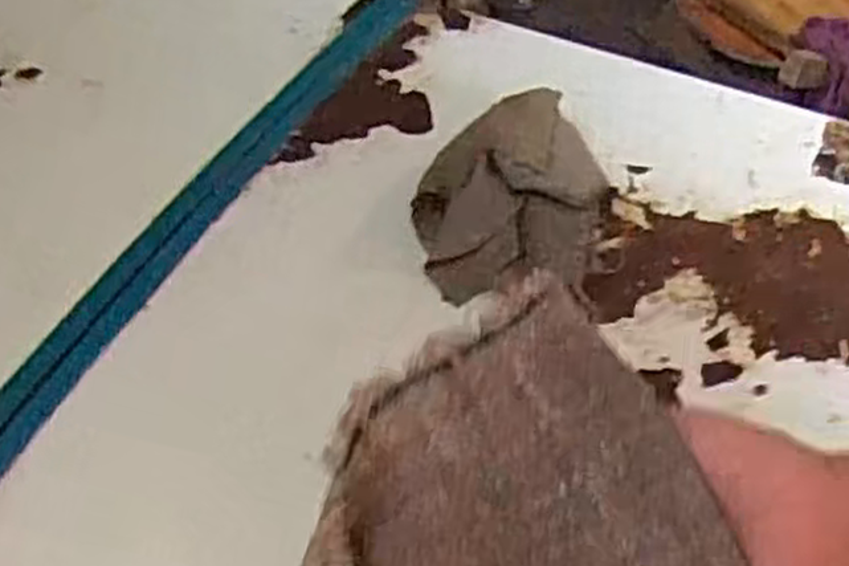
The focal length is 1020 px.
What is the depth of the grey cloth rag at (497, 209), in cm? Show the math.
Edge pixels: (510, 95), (510, 282)
True size ~ 11.7 cm
Apparent size = 282 - 95 = 187 px
Depth = focal length * true size / apparent size = 1020 * 11.7 / 187 = 63.8 cm
